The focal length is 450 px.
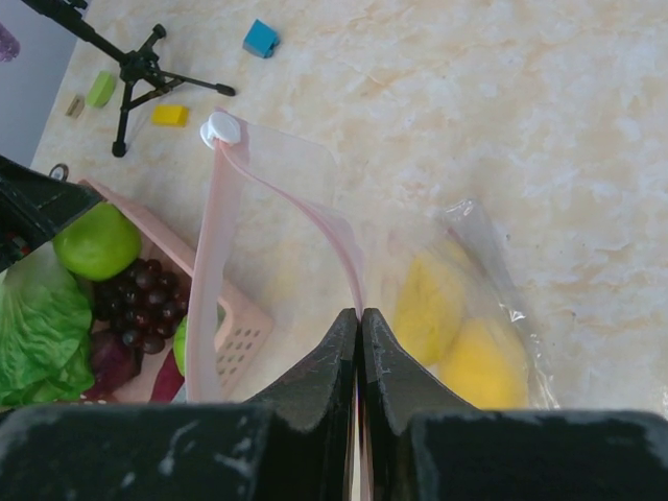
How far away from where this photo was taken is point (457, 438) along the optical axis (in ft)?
0.103

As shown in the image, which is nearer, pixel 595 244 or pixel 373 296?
pixel 595 244

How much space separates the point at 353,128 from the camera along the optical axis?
482 millimetres

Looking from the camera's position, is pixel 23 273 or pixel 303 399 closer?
pixel 303 399

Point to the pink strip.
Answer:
(207,262)

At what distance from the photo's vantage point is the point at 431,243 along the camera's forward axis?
412 mm

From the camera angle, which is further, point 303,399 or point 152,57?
point 152,57

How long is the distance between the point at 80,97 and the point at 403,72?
0.521 m

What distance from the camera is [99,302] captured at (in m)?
0.502

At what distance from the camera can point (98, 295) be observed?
0.503 metres

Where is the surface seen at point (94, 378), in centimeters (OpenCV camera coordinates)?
(-23.4, 12.6, 46.1)

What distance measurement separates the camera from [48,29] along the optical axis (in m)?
0.784

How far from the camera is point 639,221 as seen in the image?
339mm

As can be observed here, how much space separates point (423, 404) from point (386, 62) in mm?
472

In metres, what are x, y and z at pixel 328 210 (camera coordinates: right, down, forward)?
(-0.005, -0.041, 0.461)

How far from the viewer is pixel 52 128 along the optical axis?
0.734 meters

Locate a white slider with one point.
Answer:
(221, 127)

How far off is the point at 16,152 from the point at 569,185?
0.825m

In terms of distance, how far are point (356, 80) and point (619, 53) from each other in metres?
0.257
